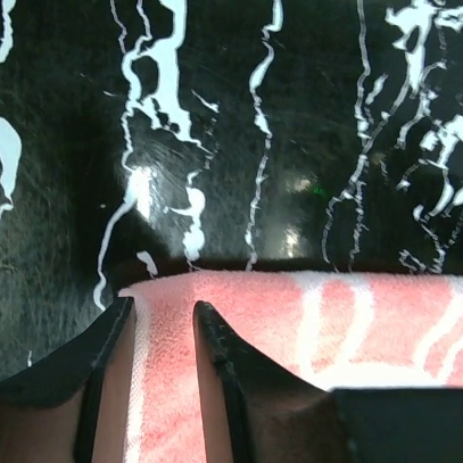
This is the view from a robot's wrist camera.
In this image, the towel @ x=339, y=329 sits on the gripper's right.
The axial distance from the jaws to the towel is 1.7 centimetres.
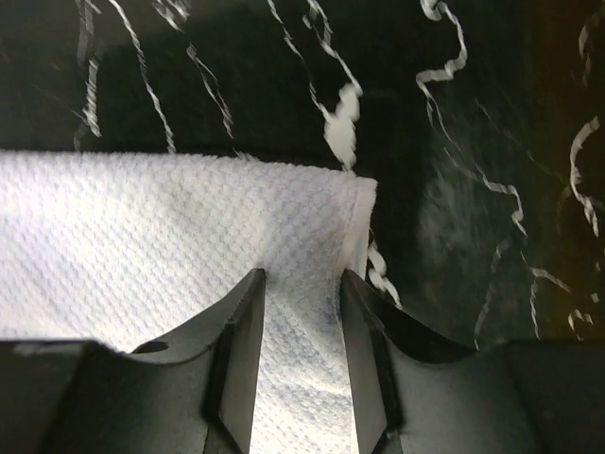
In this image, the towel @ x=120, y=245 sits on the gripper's left.
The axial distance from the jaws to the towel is 1.3 centimetres.
